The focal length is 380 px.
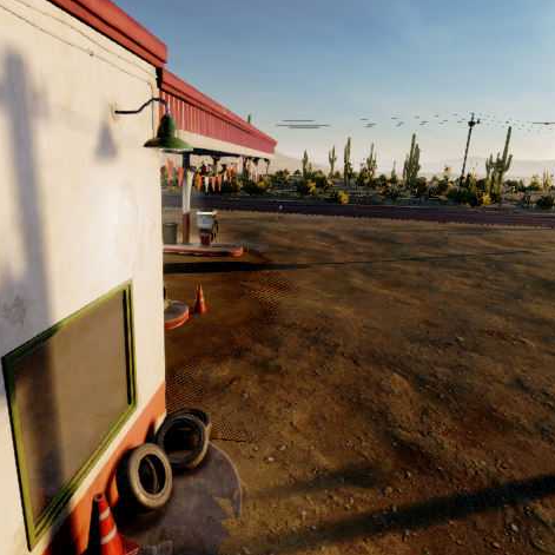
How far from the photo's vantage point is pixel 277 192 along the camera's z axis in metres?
40.6

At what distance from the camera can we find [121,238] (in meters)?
3.80

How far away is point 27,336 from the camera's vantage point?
8.63 feet

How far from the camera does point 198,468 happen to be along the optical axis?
494cm

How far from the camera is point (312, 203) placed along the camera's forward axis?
110ft

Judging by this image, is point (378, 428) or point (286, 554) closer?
point (286, 554)

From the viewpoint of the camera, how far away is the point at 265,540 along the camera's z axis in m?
4.07

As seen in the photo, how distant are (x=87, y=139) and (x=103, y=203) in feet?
1.86

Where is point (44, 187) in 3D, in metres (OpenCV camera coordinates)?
(-1.64, -0.64, 2.63)

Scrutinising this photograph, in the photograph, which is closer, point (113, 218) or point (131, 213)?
point (113, 218)

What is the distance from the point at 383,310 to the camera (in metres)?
10.6

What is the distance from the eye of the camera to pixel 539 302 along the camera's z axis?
37.9 feet

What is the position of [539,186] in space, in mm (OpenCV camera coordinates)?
(43897, -15340, 62550)

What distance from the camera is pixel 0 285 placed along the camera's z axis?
7.70ft

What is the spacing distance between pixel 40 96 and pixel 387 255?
15649 mm

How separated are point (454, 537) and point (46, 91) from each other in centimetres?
566

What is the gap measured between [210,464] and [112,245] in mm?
3144

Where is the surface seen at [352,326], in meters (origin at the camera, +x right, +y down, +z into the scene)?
(1.87, 1.20, 9.40)

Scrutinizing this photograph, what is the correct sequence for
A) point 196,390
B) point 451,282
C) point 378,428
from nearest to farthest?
point 378,428
point 196,390
point 451,282

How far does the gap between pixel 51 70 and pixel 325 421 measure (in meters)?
5.51

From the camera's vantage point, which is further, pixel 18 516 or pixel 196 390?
pixel 196 390

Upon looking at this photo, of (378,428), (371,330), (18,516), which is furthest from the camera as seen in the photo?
(371,330)

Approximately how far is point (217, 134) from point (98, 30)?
4.20 metres
